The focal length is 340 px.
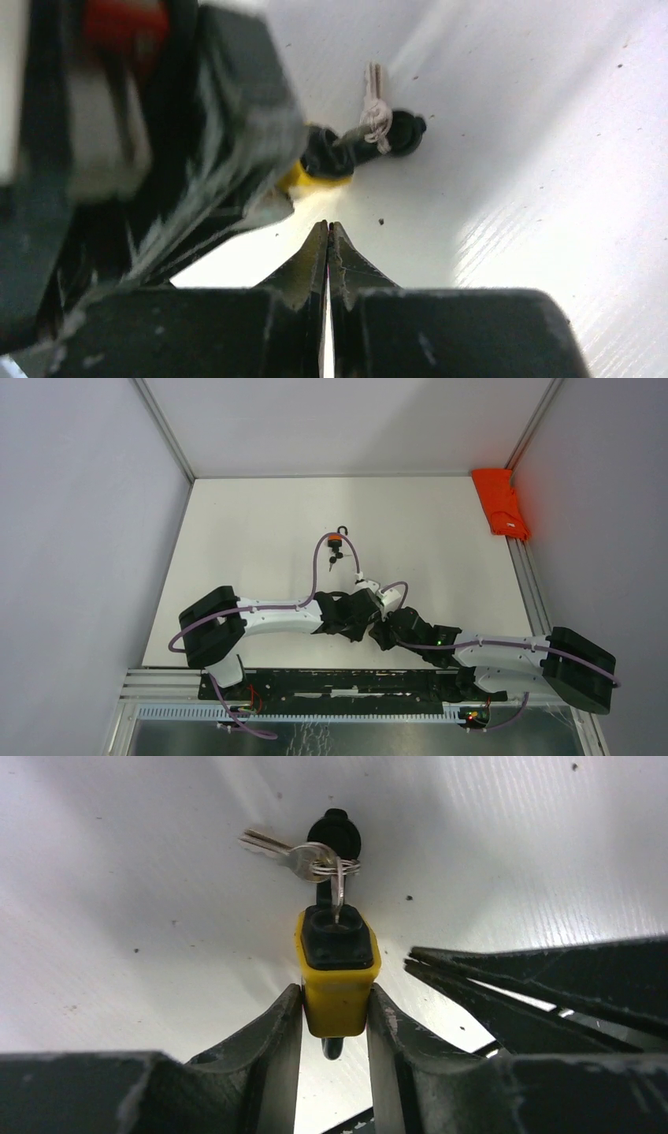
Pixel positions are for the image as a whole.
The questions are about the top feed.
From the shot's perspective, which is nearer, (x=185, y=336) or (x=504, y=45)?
(x=185, y=336)

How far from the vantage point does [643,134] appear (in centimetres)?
14.0

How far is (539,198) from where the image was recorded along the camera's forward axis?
150 millimetres

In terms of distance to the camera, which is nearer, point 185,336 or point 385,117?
point 185,336

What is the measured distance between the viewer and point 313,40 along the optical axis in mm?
180

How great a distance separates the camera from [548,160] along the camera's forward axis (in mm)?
149

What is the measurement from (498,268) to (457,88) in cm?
8.6

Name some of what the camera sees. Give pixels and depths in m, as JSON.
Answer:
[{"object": "padlock", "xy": [303, 179], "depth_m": 0.135}]

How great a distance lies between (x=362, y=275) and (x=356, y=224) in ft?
0.279

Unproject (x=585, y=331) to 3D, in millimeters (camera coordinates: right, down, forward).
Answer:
(108, 60, 145)

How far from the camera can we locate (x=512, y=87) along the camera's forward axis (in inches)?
6.05

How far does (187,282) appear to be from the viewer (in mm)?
199

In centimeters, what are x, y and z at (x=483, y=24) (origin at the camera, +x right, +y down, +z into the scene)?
(7.1, -7.7, 15.7)

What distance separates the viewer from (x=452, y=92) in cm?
16.1

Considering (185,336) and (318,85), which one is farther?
(318,85)

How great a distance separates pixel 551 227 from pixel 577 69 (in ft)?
0.229

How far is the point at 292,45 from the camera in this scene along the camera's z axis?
18.3 centimetres

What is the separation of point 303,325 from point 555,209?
0.473 ft
